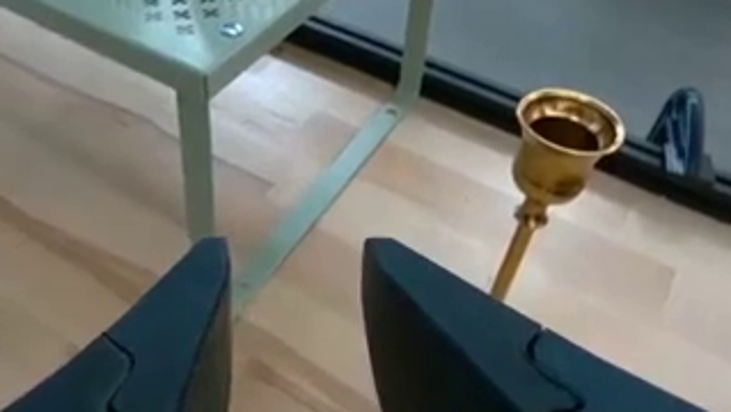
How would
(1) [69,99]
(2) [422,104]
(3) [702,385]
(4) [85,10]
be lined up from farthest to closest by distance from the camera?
1. (2) [422,104]
2. (1) [69,99]
3. (3) [702,385]
4. (4) [85,10]

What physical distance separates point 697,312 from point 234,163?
25.8 centimetres

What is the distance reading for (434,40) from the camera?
6.828 ft

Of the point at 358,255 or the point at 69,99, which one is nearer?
the point at 358,255

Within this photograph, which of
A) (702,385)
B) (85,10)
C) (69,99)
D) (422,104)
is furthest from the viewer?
(422,104)

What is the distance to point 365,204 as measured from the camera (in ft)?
1.416

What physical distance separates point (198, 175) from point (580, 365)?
23.5 cm

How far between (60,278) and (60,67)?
18.3 cm

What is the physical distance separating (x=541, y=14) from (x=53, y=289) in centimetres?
206.3

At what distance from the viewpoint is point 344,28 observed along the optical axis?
1.712ft

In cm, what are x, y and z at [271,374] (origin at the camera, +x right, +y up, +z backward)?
(-4.5, -7.8, -34.8)

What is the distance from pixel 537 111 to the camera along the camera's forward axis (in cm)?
25.6

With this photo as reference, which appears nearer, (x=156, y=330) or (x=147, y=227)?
(x=156, y=330)

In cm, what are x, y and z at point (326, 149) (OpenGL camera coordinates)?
(-2.5, 3.5, -45.9)

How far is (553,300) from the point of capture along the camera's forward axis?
404mm

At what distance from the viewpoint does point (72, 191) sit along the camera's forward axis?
40.5cm

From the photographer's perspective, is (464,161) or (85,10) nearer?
(85,10)

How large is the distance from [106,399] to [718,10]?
101.43 inches

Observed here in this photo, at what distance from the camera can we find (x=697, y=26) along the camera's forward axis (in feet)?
7.433

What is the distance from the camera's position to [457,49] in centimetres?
206.0

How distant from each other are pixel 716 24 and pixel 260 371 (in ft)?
7.487

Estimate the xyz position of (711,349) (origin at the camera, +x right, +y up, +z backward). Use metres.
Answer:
(0.165, -0.068, -0.399)

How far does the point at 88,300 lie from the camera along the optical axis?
1.176 feet
